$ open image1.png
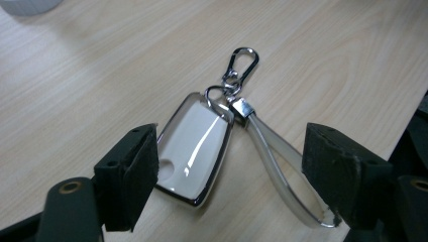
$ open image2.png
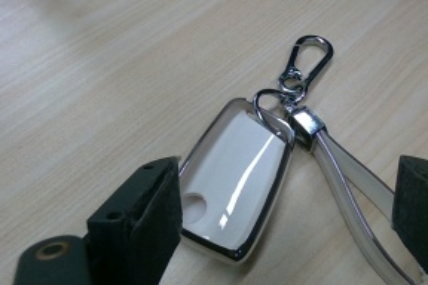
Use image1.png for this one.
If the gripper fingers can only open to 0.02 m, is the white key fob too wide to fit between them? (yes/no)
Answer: Yes
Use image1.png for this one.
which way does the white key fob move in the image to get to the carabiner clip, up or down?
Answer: Up
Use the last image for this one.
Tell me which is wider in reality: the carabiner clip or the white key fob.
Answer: The white key fob
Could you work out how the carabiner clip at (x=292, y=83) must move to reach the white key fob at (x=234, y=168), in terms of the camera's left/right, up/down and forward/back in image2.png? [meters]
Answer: Left 0.027 m, down 0.042 m, back 0.030 m
